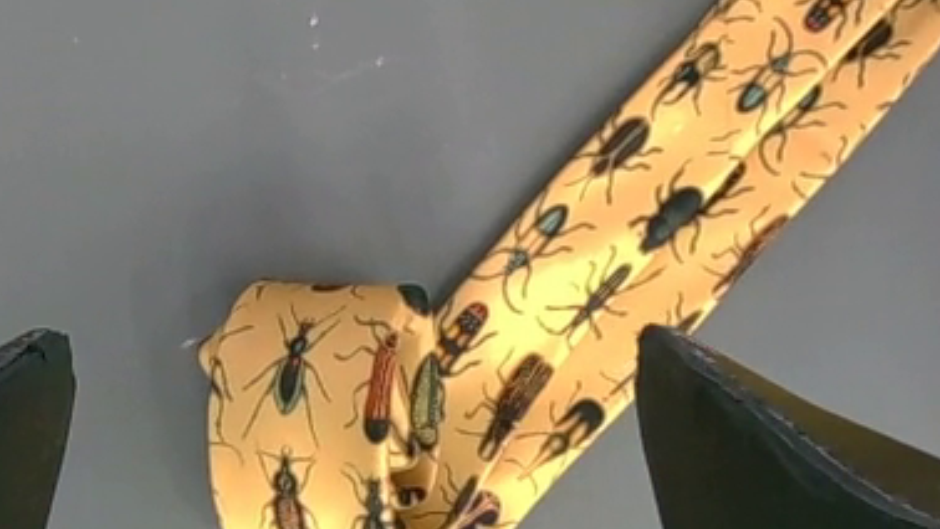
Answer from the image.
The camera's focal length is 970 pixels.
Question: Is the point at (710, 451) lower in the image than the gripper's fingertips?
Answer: Yes.

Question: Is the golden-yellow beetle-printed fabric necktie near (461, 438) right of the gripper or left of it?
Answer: Right.

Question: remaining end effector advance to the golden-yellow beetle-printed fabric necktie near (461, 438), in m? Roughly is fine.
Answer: 0.04 metres.

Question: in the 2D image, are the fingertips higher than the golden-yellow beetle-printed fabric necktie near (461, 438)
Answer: Yes.

